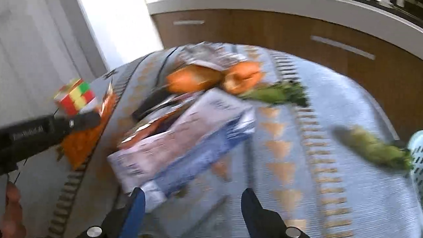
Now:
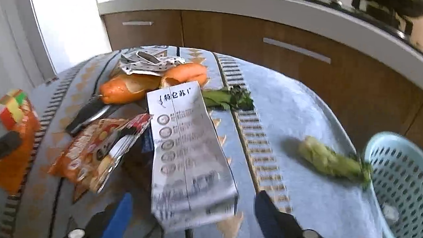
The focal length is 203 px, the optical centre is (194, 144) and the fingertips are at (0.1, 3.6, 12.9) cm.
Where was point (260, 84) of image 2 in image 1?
[312, 78]
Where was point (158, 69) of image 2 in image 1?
[219, 62]
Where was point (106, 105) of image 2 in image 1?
[172, 94]
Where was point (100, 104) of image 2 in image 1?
[165, 93]
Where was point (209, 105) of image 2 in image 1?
[267, 96]
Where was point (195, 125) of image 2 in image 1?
[256, 116]
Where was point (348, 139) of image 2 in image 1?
[393, 130]
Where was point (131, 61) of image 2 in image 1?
[195, 51]
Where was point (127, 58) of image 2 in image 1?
[190, 49]
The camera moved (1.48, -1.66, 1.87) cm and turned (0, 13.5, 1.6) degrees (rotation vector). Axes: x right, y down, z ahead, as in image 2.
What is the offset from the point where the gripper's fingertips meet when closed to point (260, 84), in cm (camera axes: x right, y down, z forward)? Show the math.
In image 1: (312, 78)
Lens distortion: too large to triangulate
Depth by eye ~ 25.1 cm
Right of the camera ~ 8.7 cm
Down from the camera ~ -8.0 cm
From the fingertips = (right, down, depth) - fingertips = (8.7, -8.0, 25.1) - (0.1, 3.6, 12.9) = (8.6, -11.6, 12.2) cm
If I closed now, would that point be between the fingertips? no
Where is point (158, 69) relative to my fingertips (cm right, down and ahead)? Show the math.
In image 1: (219, 62)
Lens distortion: too large to triangulate
Depth by eye ~ 22.5 cm
Right of the camera ~ -4.3 cm
Down from the camera ~ -8.9 cm
From the fingertips = (right, down, depth) - fingertips = (-4.3, -8.9, 22.5) - (0.1, 3.6, 12.9) = (-4.4, -12.5, 9.6) cm
If I closed now, would that point be between the fingertips? no
